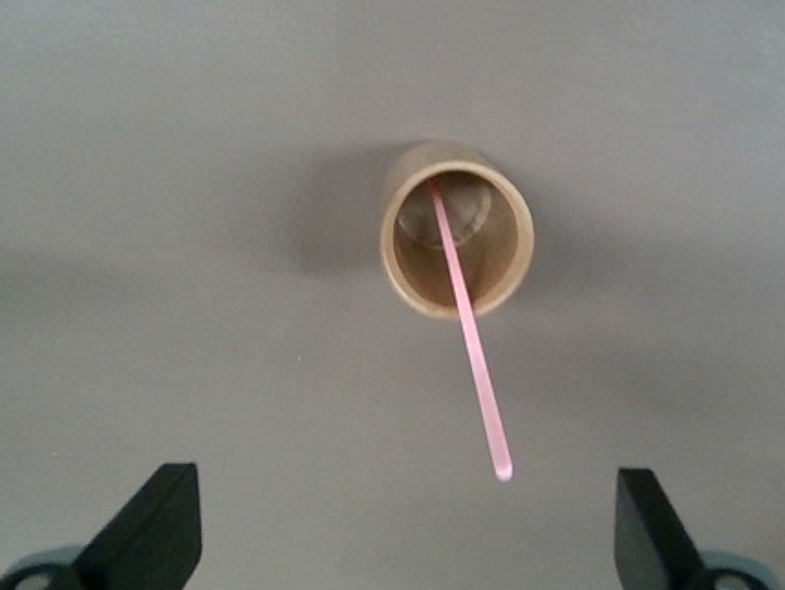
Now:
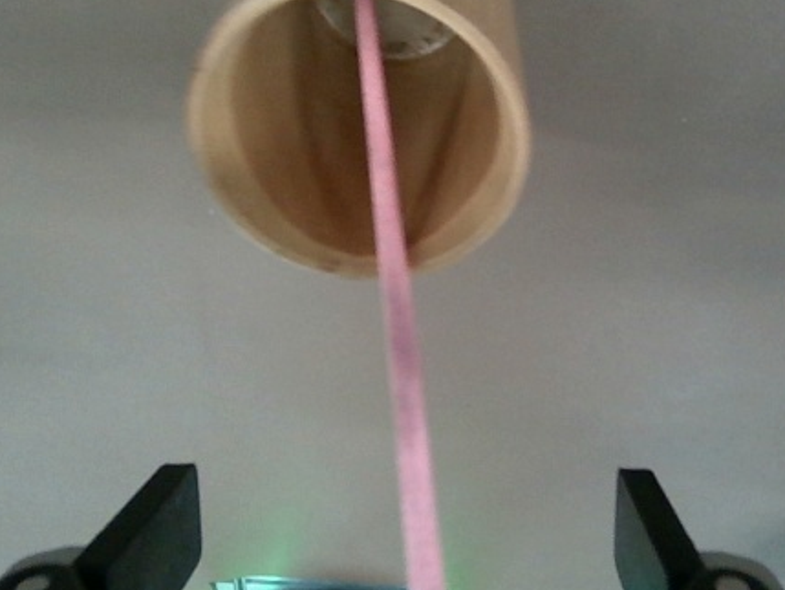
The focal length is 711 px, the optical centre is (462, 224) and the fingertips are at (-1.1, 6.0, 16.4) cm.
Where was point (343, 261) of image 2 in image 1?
[438, 308]
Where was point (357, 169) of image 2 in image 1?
[439, 274]
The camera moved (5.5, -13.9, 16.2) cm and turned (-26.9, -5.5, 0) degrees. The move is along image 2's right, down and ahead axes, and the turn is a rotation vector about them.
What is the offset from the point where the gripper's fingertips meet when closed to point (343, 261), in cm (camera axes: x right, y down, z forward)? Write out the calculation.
In image 1: (438, 308)
Lens distortion: small
With the camera's turn undone = (438, 308) rotated by (26.9, 5.5, 0) degrees = (508, -37)
Shift in y = -37 - 261 = -298 px
Pixels from centre = -37 - 224 = -261 px
Depth = (focal length * move down - pixels from centre * move ahead) / shift = (711 * (-13.9) - (-261) * 16.2) / (-298) = (-9882.9 - (-4228.2)) / (-298) = -5654.7 / (-298) = 19.0 cm
Right of the camera = (x - centre x) * depth / focal length = (343 - 462) * 19.0 / 711 = -3.2 cm
Down from the camera = (y - centre y) * depth / focal length = (261 - 224) * 19.0 / 711 = 1.0 cm
Offset = (right, down, depth) - fingertips = (-3.2, 1.0, 19.0) - (-1.1, 6.0, 16.4) = (-2.1, -5.0, 2.6) cm
If I closed now, would that point be between the fingertips? no
